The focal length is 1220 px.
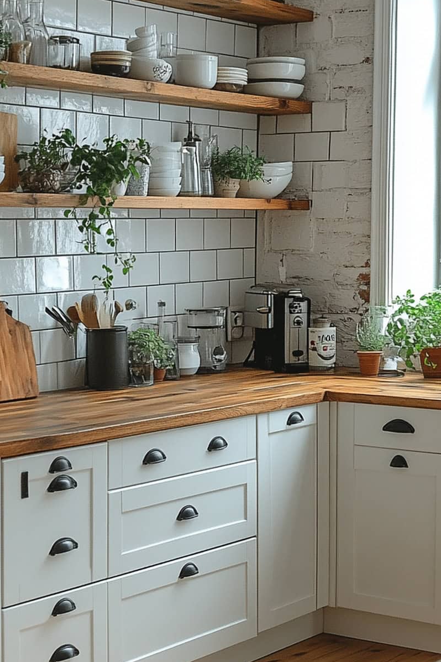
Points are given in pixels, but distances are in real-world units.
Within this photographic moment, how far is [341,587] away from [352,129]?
1.83m

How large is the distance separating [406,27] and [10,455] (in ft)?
8.58

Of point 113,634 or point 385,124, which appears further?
point 385,124

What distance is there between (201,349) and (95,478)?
54.9 inches

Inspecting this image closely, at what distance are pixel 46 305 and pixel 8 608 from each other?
125cm

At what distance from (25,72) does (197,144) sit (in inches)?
39.9

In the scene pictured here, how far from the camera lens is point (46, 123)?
410 cm

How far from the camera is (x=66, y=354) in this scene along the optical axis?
4228 millimetres

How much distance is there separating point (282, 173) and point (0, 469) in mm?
2236

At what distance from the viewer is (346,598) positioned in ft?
14.2

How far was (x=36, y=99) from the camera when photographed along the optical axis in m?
4.05

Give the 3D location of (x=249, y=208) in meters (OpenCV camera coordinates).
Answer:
(0.11, -0.47, 4.70)

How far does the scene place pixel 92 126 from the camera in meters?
4.30

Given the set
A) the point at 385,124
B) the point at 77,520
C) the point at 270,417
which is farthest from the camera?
the point at 385,124

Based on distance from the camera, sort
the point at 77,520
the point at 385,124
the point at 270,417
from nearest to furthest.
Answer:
the point at 77,520, the point at 270,417, the point at 385,124

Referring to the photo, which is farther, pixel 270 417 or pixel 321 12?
pixel 321 12

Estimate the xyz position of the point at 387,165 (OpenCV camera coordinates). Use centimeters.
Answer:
(66, -66, 482)

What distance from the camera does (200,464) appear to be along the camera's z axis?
3829 millimetres

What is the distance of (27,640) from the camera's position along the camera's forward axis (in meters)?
3.27

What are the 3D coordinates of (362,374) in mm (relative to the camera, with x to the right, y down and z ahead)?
(549, 167, 4709)

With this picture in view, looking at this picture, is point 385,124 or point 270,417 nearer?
point 270,417

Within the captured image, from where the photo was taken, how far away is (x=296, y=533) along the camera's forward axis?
425cm

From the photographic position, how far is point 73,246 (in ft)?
14.0
